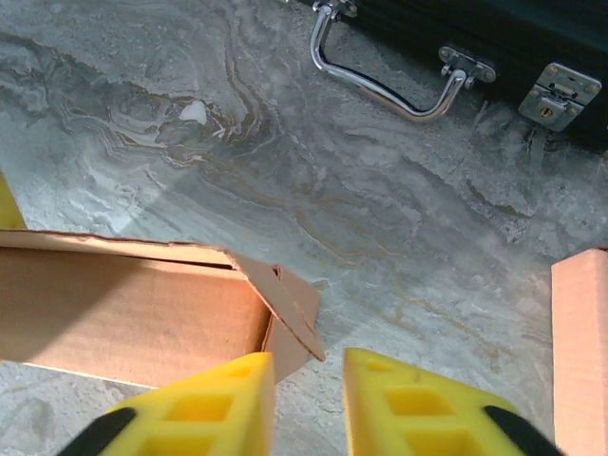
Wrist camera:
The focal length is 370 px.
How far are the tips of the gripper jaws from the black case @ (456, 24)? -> 19.6 cm
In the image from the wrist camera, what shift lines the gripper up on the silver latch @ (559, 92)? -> Right: 12.9 cm; up: 5.5 cm
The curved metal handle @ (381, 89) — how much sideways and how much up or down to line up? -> Right: 4.8 cm; up: 5.1 cm
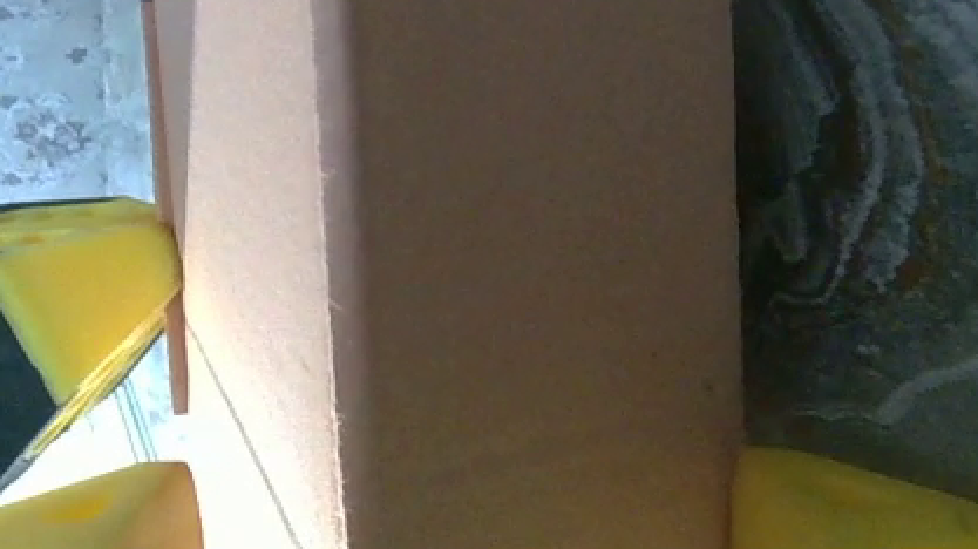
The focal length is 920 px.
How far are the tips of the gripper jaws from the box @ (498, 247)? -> 3.0 cm
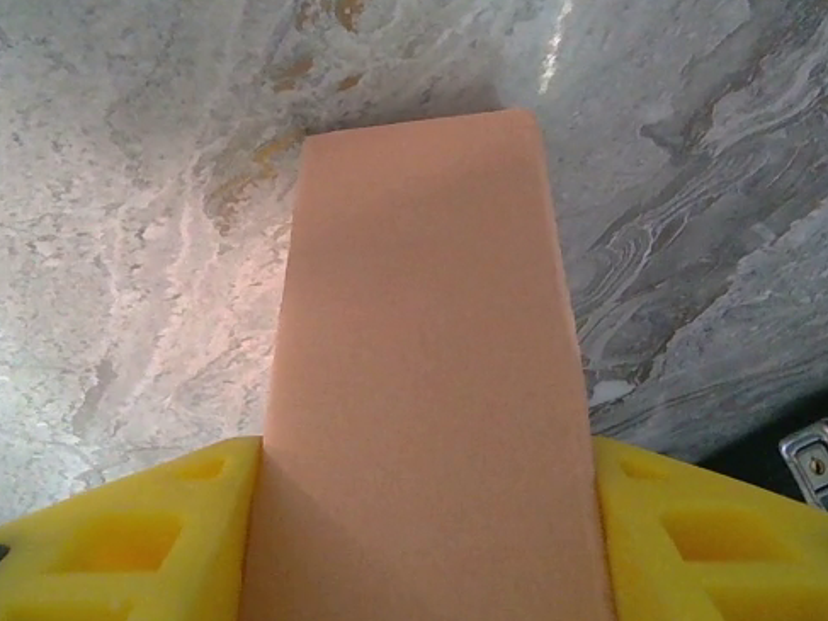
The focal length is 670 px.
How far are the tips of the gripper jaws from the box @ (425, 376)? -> 1.8 cm
